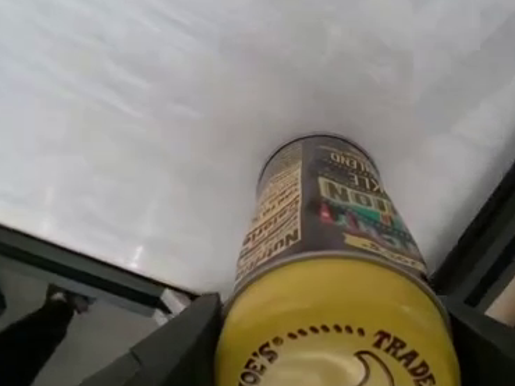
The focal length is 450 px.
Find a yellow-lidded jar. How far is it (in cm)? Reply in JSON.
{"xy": [337, 318], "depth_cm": 7.7}
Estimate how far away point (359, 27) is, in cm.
15.6
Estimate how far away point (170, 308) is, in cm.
20.7
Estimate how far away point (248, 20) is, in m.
0.154
